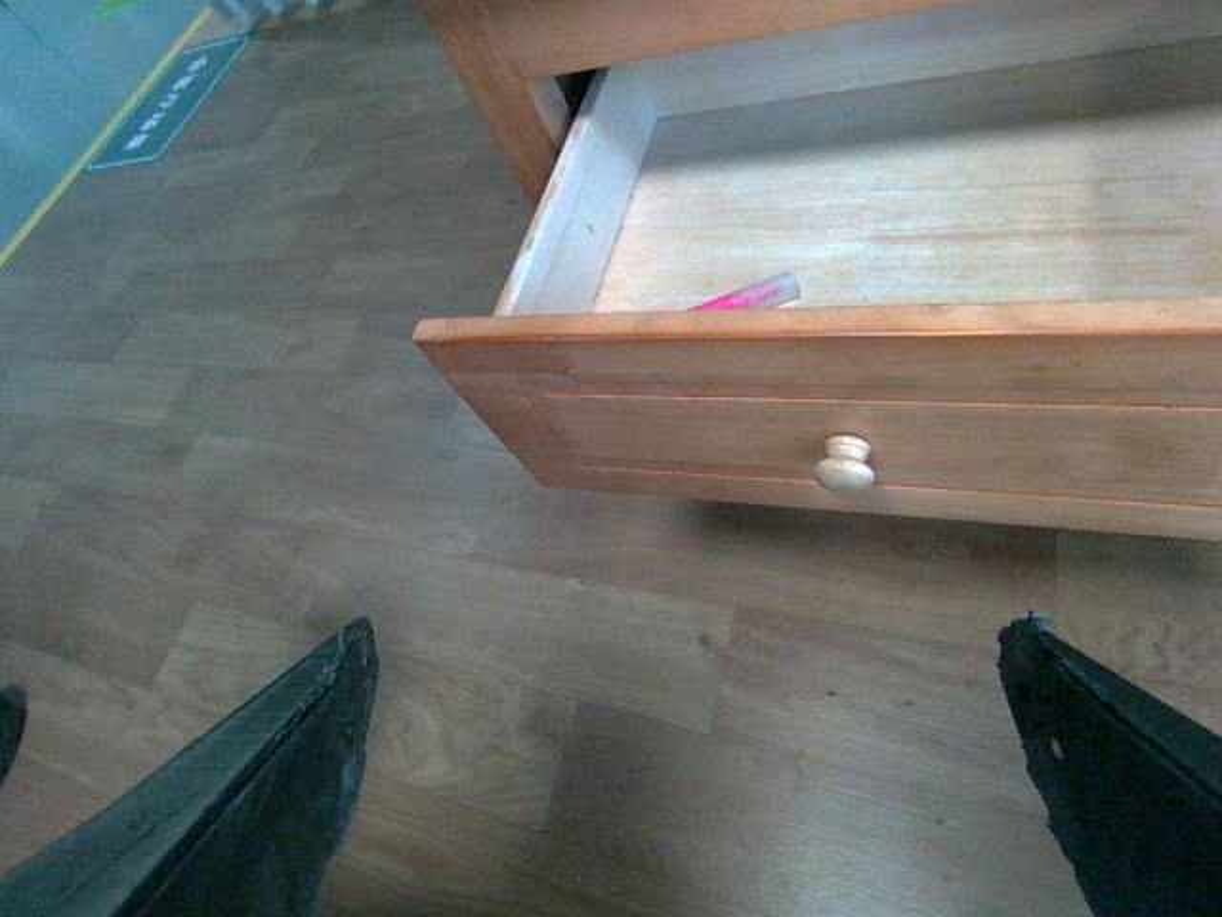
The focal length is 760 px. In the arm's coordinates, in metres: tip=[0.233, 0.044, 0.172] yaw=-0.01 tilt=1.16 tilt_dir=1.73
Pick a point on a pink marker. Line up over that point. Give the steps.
Pink marker: pixel (774, 291)
Going straight down, the gripper lands: below the picture
Offset right in the picture ≈ 0.005 m
Offset up in the picture ≈ 0.273 m
Picture right, in the arm's axes = (cos(yaw), sin(yaw)) = (cos(-0.01), sin(-0.01)) = (1.000, -0.010)
Picture up, in the arm's axes = (-sin(yaw), cos(yaw)) = (0.010, 1.000)
Move = offset right * picture right + offset up * picture up = 0.005 * (1.000, -0.010) + 0.273 * (0.010, 1.000) = (0.008, 0.273) m
Target = tip + move = (0.233, 0.044) + (0.008, 0.273) = (0.241, 0.317) m
Distance to move = sqrt(0.008^2 + 0.273^2) = 0.273 m
Lined up already (within 0.02 m)? 0.273 >= 0.02, so no
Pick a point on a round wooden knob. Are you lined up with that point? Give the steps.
Round wooden knob: pixel (842, 472)
Going straight down, the gripper lands: below the picture
Offset right in the picture ≈ 0.022 m
Offset up in the picture ≈ 0.139 m
Picture right, in the arm's axes = (cos(yaw), sin(yaw)) = (cos(-0.01), sin(-0.01)) = (1.000, -0.010)
Picture up, in the arm's axes = (-sin(yaw), cos(yaw)) = (0.010, 1.000)
Move = offset right * picture right + offset up * picture up = 0.022 * (1.000, -0.010) + 0.139 * (0.010, 1.000) = (0.023, 0.139) m
Target = tip + move = (0.233, 0.044) + (0.023, 0.139) = (0.256, 0.183) m
Distance to move = sqrt(0.023^2 + 0.139^2) = 0.141 m
Lined up (within 0.02 m)? 0.141 >= 0.02, so no
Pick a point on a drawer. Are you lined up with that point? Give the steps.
Drawer: pixel (982, 182)
Going straight down, the gripper lands: below the picture
Offset right in the picture ≈ 0.124 m
Offset up in the picture ≈ 0.325 m
Picture right, in the arm's axes = (cos(yaw), sin(yaw)) = (cos(-0.01), sin(-0.01)) = (1.000, -0.010)
Picture up, in the arm's axes = (-sin(yaw), cos(yaw)) = (0.010, 1.000)
Move = offset right * picture right + offset up * picture up = 0.124 * (1.000, -0.010) + 0.325 * (0.010, 1.000) = (0.127, 0.324) m
Target = tip + move = (0.233, 0.044) + (0.127, 0.324) = (0.360, 0.368) m
Distance to move = sqrt(0.127^2 + 0.324^2) = 0.348 m
Lined up (within 0.02 m)? 0.348 >= 0.02, so no
